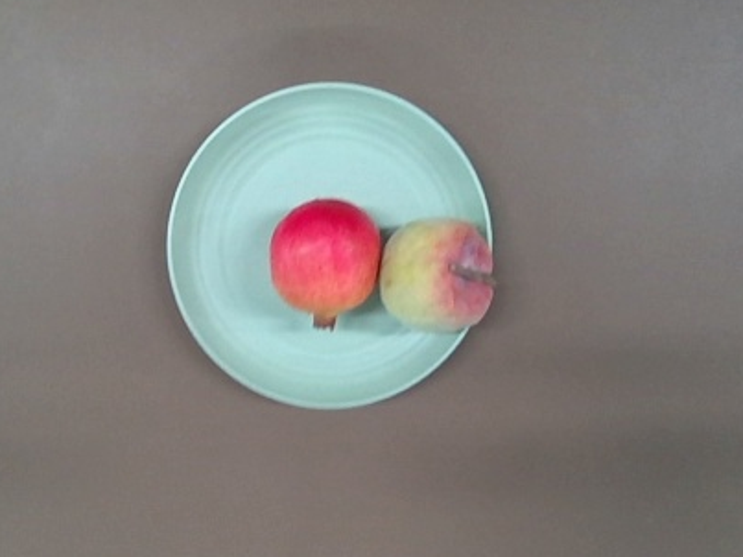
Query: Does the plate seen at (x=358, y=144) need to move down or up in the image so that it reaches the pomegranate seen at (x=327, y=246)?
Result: Down.
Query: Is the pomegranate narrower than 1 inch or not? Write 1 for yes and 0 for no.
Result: 0
